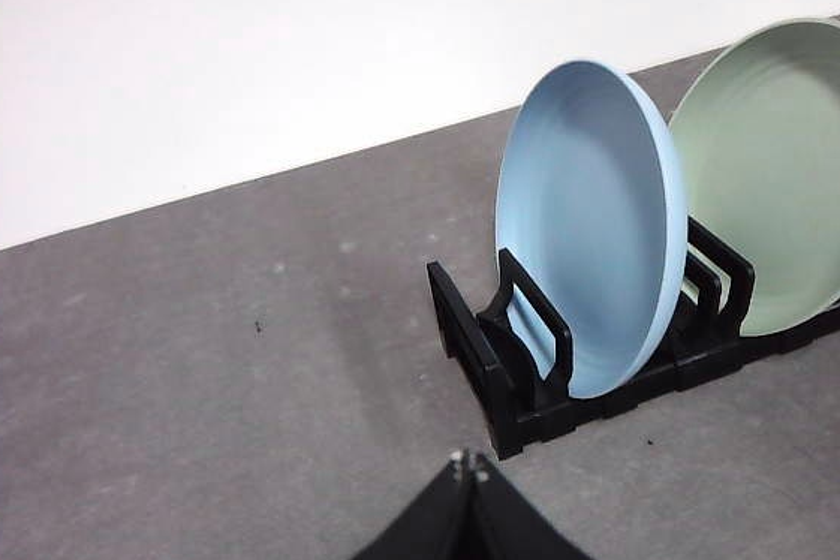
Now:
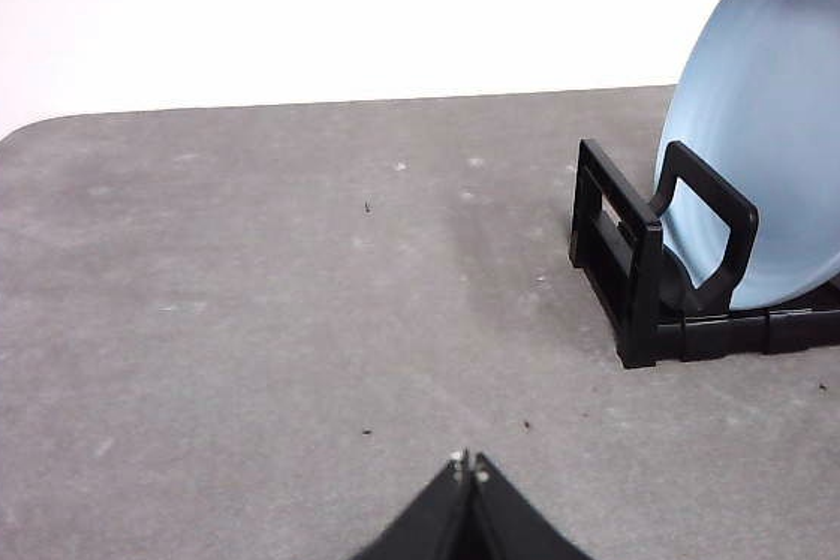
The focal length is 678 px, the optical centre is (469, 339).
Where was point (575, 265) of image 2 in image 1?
[449, 355]
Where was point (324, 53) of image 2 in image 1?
[178, 153]
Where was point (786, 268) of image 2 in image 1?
[602, 362]
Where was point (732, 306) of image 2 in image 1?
[571, 395]
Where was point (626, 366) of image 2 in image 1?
[500, 457]
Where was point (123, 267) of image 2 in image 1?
[52, 451]
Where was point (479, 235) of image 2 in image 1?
[363, 338]
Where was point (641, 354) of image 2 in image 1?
[509, 447]
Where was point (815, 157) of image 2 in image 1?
[608, 265]
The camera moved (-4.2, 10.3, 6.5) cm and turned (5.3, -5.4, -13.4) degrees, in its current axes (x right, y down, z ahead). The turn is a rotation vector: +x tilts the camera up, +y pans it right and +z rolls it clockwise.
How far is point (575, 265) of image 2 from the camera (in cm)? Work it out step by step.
Match in image 1: (449, 355)
Lens distortion: small
Without the rotation = (449, 355) rotated by (-5.3, 5.4, 13.4) degrees = (502, 420)
Shift in y = 420 - 265 = 155 px
Pixels from centre = 420 - 339 = 81 px
Depth = (focal length * move down - pixels from centre * move ahead) / shift = (678 * 10.3 - 81 * 6.5) / 155 = (6983.4 - 526.5) / 155 = 6456.9 / 155 = 41.7 cm
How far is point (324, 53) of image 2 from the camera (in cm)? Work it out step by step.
Match in image 1: (178, 153)
Lens distortion: small
Without the rotation = (178, 153) rotated by (-5.3, 5.4, 13.4) degrees = (297, 172)
Shift in y = 172 - 53 = 119 px
Pixels from centre = 172 - 339 = -167 px
Depth = (focal length * move down - pixels from centre * move ahead) / shift = (678 * 10.3 - (-167) * 6.5) / 119 = (6983.4 - (-1085.5)) / 119 = 8068.9 / 119 = 67.8 cm
